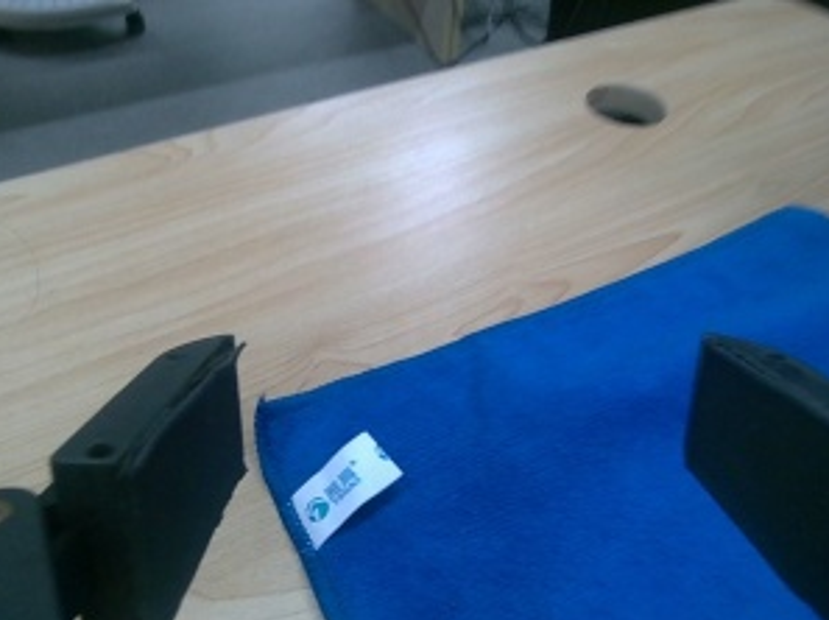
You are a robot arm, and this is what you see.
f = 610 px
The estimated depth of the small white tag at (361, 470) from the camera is 19.5 cm.
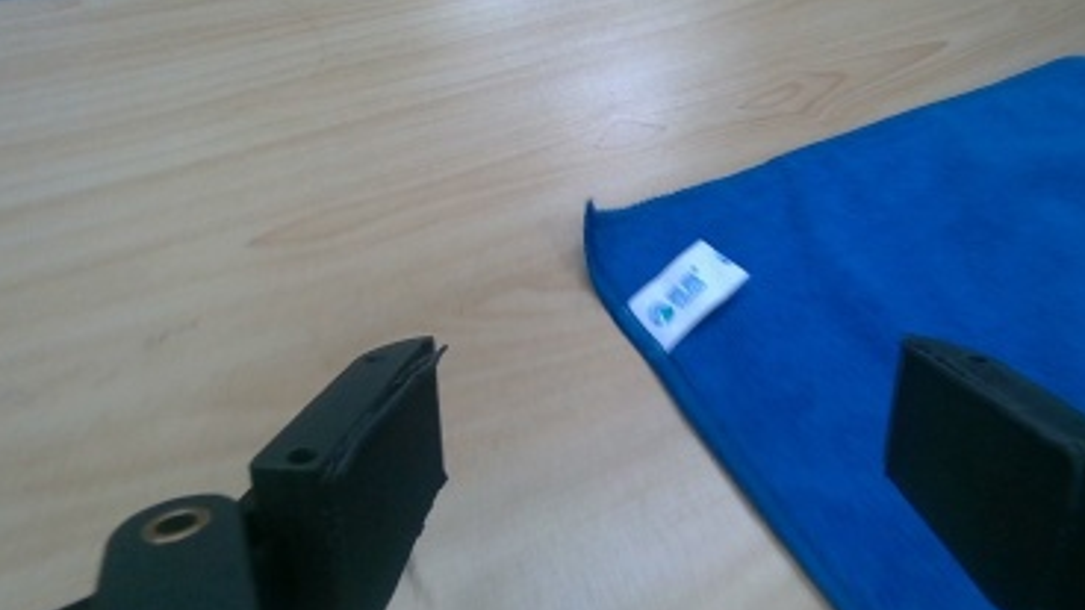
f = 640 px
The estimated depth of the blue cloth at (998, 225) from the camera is 23.7 cm.
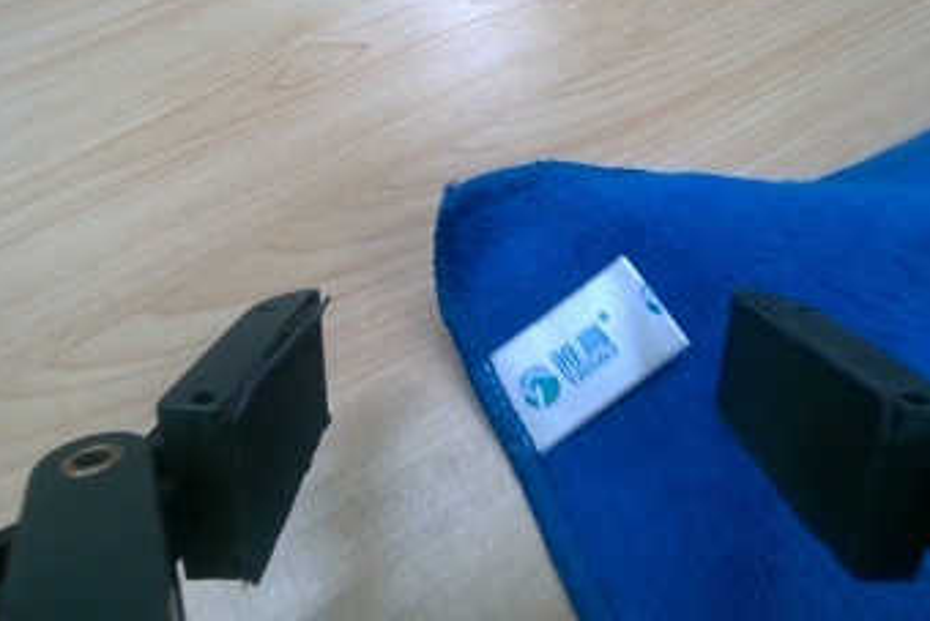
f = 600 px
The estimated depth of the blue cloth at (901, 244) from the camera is 13.4 cm.
